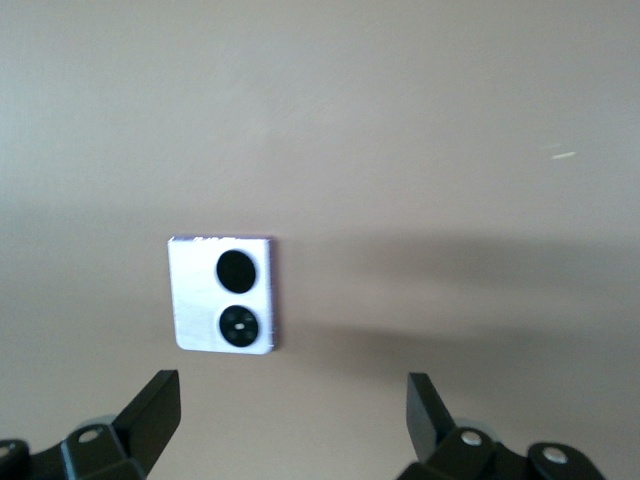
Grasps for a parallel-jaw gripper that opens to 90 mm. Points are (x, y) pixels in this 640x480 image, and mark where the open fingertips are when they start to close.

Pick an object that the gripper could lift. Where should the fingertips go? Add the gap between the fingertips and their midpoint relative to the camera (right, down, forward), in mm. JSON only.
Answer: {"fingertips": [[169, 292], [281, 296]], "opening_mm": 90, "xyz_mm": [-74, 40, 292]}

